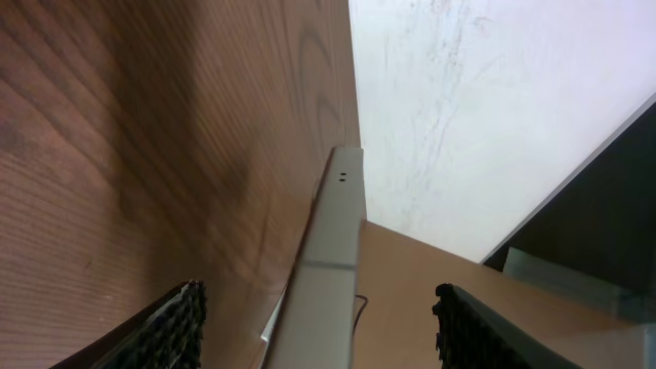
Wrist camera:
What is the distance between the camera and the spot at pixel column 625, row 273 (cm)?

67.8 cm.

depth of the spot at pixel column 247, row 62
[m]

0.292 m.

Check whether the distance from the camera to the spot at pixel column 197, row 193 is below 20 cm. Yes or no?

No.

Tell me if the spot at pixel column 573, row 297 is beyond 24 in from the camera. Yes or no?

Yes.

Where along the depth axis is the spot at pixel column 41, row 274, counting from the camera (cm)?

19.3 cm.

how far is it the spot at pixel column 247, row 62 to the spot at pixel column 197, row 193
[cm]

12.4 cm.

